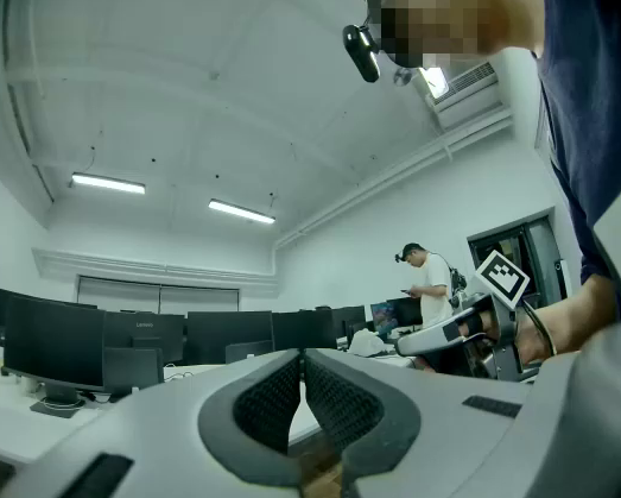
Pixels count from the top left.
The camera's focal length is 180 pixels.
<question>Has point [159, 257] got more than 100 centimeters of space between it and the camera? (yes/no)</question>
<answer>yes</answer>
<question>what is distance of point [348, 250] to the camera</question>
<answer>313 centimeters</answer>
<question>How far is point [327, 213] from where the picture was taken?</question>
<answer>332 centimeters</answer>
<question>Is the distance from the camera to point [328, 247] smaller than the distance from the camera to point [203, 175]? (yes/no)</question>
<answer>no</answer>
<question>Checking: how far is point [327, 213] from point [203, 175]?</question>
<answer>229 centimeters</answer>
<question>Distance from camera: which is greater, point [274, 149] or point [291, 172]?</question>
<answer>point [291, 172]</answer>
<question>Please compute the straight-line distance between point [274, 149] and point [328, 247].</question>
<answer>198 centimeters</answer>
